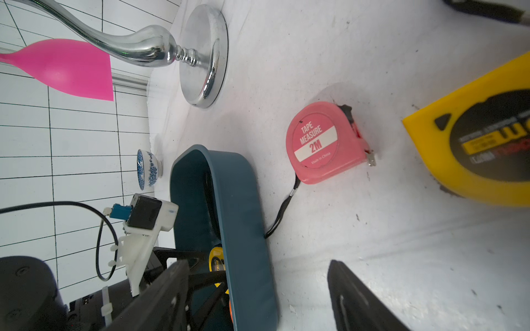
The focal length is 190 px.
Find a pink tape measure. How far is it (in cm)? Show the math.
Location: (328, 147)
Endpoints: (315, 103), (336, 174)
Span in the image = √((336 - 315)² + (174 - 103)²) = 74 px
Physical span ≈ 5.5 cm
Distance from the camera = focal length · physical span / span in the image = 190 · 5.5 / 74 = 14.1 cm
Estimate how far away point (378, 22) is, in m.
0.131
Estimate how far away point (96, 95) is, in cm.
31.8
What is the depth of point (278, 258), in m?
0.217
